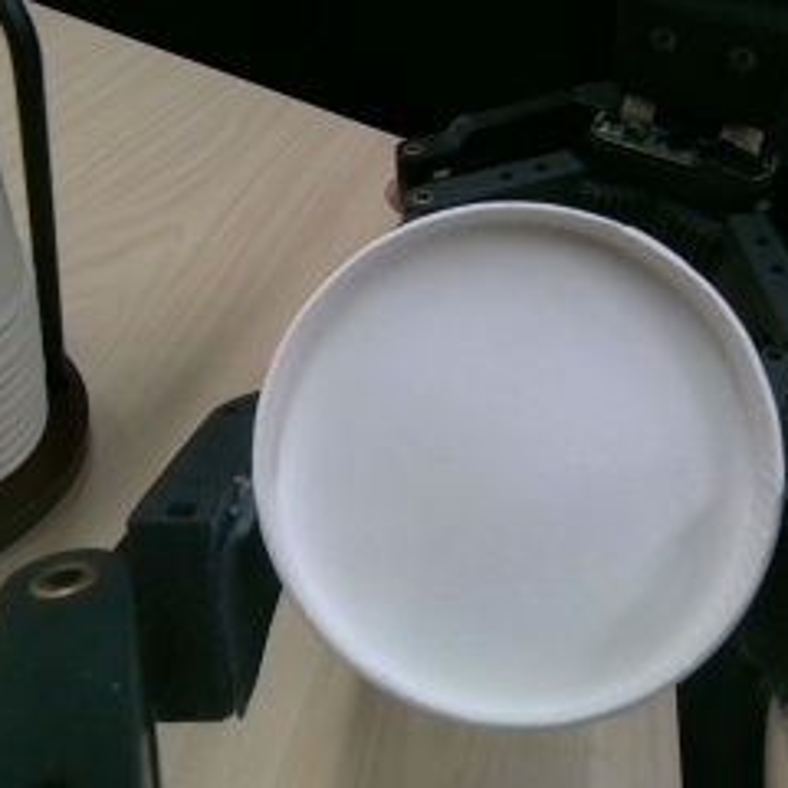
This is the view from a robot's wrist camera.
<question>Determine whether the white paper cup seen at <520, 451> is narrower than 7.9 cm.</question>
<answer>Yes</answer>
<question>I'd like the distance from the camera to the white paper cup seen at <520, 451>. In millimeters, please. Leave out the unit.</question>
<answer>80</answer>
